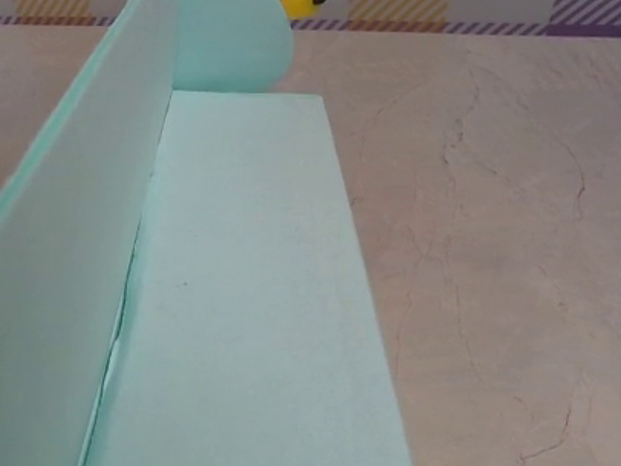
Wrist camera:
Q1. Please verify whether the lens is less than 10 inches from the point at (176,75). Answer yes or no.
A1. yes

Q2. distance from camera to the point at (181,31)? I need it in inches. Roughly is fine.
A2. 6 inches

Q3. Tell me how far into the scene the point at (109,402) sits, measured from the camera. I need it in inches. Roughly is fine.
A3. 3 inches

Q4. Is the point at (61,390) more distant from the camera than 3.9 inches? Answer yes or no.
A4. no

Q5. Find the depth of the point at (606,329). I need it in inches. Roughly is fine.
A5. 9 inches

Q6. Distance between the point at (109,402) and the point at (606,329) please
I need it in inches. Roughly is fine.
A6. 9 inches

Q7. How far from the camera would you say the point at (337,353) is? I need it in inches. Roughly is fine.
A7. 3 inches

